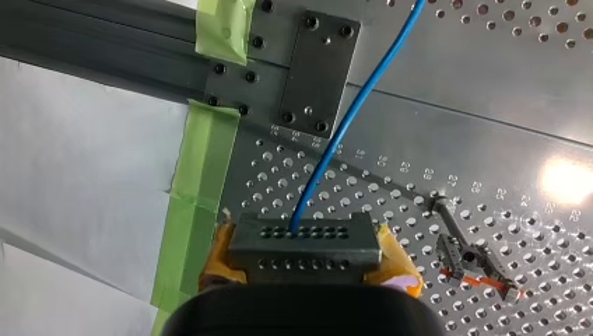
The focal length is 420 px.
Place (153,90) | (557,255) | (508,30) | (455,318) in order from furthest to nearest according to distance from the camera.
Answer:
(153,90) → (455,318) → (557,255) → (508,30)

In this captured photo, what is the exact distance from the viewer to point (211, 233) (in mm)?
410

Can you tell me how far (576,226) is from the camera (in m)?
0.34

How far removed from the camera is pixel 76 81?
413 millimetres

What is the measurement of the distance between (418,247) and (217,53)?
248 millimetres

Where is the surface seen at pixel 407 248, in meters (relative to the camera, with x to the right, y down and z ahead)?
(0.097, 0.061, 0.375)

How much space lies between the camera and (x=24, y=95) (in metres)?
0.43

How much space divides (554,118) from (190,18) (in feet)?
1.04

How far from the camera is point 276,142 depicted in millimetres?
382

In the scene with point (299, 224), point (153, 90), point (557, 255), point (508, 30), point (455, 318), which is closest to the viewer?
point (299, 224)

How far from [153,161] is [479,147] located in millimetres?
297

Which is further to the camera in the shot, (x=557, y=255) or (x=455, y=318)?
(x=455, y=318)

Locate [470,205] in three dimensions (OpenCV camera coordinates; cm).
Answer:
(14.6, 2.1, 35.8)

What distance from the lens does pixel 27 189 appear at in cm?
45.4

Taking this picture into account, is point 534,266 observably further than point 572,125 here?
Yes

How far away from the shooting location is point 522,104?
33.6 cm

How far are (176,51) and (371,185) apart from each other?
218mm

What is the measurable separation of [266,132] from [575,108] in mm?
251

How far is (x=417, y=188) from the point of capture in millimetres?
364

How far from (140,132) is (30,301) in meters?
0.25

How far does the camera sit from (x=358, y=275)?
116 millimetres

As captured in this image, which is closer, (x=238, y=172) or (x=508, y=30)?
(x=508, y=30)

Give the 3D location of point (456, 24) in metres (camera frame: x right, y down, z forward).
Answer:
(0.126, -0.123, 0.336)
